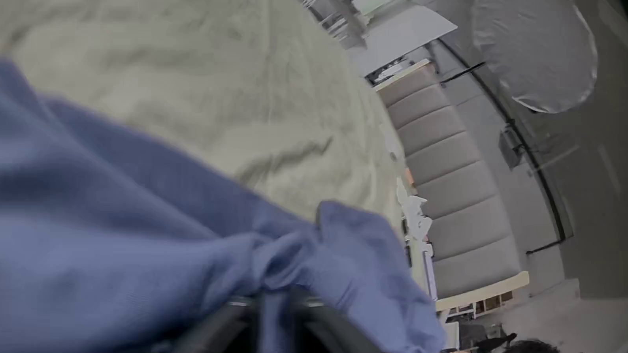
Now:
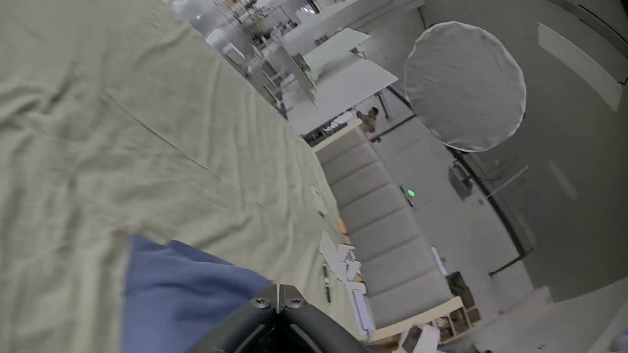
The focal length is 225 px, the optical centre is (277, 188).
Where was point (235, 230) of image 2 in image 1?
[316, 152]
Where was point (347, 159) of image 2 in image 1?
[415, 101]
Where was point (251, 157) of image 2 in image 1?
[321, 71]
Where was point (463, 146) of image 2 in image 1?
[534, 104]
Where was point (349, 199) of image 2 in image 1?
[418, 146]
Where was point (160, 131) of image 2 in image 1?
[201, 5]
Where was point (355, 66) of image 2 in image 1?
[409, 13]
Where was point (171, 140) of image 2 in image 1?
[217, 17]
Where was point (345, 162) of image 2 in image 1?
[412, 104]
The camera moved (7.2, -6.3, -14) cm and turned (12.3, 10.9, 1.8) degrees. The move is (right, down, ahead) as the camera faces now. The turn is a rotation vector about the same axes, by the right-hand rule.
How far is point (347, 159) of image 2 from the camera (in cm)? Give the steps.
Same point in image 1: (415, 101)
Lens distortion: too large to triangulate
Depth ≈ 127.9 cm
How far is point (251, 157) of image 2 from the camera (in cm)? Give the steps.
Same point in image 1: (321, 71)
Lens distortion: too large to triangulate
Depth ≈ 61.3 cm
